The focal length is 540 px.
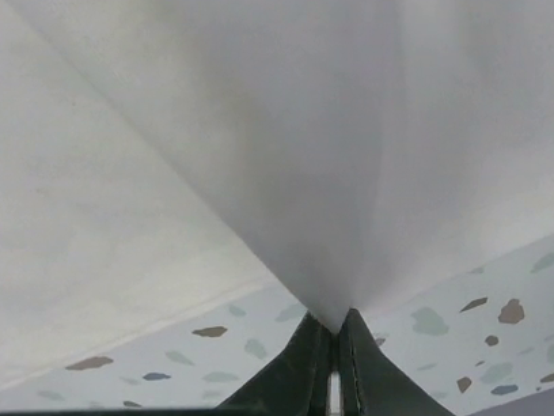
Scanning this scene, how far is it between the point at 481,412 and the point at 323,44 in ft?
0.837

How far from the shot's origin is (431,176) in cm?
15.9

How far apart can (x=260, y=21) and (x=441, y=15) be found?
4.2 cm

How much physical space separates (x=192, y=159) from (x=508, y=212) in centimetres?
10.1

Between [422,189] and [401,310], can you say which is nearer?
[422,189]

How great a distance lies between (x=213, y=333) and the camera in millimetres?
213

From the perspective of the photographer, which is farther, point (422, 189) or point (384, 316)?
point (384, 316)

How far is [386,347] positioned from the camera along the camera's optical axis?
0.232 metres

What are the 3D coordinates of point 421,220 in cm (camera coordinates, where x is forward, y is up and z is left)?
(16.9, -0.4, -4.7)

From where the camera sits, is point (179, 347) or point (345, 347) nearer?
point (345, 347)

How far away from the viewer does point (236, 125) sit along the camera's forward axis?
0.470ft

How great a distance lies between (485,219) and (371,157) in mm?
48

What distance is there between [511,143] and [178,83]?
3.70 inches

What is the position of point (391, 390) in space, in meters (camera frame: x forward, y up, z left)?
(0.083, -0.029, -0.018)

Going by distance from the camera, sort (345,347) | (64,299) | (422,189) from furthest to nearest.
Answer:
1. (64,299)
2. (422,189)
3. (345,347)

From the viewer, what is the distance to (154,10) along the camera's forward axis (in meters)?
0.123

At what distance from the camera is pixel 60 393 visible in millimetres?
236

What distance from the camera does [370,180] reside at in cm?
15.9

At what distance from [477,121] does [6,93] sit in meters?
0.119

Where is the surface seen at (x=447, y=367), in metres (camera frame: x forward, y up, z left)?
(0.251, -0.079, -0.084)

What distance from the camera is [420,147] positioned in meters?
0.152

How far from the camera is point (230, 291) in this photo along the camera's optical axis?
195mm

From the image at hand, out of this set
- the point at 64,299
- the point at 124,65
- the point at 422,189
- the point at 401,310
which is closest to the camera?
the point at 124,65
